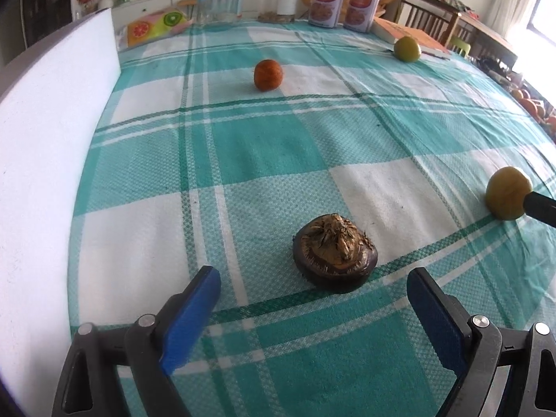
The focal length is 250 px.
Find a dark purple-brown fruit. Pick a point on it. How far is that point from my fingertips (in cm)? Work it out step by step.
Where the fingertips would meet: pixel (312, 265), depth ≈ 13.1 cm
Dark purple-brown fruit: pixel (334, 254), depth ≈ 11.0 cm
Ahead = object depth - fingertip depth = 11.0 - 13.1 = -2.1 cm
Right of the fingertips ≈ 1.0 cm
Down from the fingertips ≈ -1.0 cm
Straight-line distance = √(ahead² + right² + down²) = √((-2.1)² + 1.0² + (-1.0)²) = 2.5 cm
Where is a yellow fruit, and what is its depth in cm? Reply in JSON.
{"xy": [507, 187], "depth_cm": 16.2}
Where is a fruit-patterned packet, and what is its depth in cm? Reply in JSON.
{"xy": [170, 21], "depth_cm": 29.0}
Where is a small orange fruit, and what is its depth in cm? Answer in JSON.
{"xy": [268, 74], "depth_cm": 20.7}
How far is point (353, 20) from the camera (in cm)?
43.8
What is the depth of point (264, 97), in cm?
21.8
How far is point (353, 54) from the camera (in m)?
0.34
